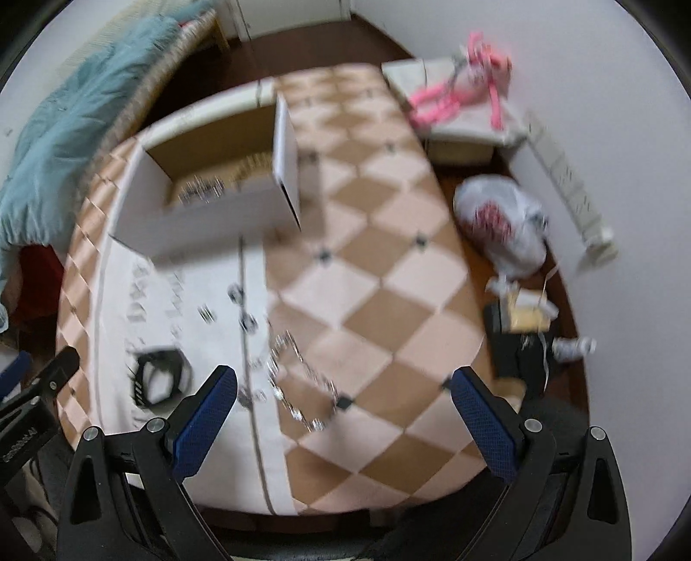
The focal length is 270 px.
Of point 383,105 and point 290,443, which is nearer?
point 290,443

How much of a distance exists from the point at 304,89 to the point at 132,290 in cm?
35.6

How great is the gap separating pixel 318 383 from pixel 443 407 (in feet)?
0.33

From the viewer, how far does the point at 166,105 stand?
109.1cm

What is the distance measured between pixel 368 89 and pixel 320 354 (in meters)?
0.35

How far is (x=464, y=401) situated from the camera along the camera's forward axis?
9.5cm

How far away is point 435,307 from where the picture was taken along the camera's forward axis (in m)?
0.21

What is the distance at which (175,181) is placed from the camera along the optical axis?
269mm

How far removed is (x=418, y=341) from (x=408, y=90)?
0.82m

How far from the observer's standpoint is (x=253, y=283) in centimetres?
22.5

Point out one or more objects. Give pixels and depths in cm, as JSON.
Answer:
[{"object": "worktop", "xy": [389, 268], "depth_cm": 21.9}]

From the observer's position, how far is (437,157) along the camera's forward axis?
2.199 ft

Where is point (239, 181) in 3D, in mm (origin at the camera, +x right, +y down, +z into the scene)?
(-113, -123, 257)

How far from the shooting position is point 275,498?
0.17 meters

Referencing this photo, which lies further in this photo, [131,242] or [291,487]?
[131,242]

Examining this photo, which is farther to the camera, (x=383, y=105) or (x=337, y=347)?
(x=383, y=105)

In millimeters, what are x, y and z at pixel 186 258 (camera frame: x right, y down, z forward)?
(-161, -36, 238)

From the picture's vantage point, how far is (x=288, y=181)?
0.20m
